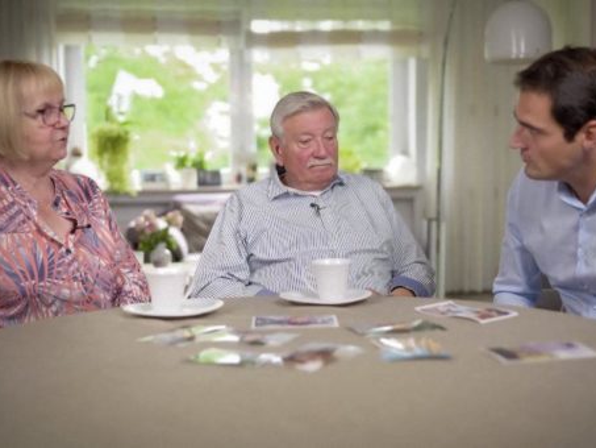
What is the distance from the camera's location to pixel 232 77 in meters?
5.85

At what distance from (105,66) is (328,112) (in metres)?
4.07

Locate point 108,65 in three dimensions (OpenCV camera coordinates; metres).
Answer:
(-1.44, -1.21, 5.85)

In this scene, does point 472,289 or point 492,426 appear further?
point 472,289

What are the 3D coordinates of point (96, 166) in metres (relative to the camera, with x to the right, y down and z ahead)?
(-1.49, -0.42, 5.70)

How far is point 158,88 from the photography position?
19.4 feet

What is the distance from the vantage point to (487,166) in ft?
19.2

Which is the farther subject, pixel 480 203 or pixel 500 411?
pixel 480 203

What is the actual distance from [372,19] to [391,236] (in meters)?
3.90

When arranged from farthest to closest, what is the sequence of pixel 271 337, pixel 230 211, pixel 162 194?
pixel 162 194 > pixel 230 211 > pixel 271 337

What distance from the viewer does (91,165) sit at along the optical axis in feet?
18.1

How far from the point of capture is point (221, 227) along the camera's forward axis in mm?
2149

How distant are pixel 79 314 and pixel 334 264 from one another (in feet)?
1.56

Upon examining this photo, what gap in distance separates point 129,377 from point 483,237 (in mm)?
5191

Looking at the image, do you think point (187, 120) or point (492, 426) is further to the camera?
point (187, 120)

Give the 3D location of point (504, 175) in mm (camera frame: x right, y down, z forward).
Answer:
(1610, -374, 5863)

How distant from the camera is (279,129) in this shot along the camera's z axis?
7.26 ft

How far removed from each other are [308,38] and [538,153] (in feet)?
14.0

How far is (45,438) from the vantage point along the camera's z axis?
2.48 ft

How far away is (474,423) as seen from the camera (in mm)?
766

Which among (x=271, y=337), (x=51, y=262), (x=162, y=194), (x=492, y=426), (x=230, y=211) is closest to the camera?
(x=492, y=426)

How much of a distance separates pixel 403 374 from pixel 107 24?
5125mm

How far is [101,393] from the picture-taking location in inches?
35.5
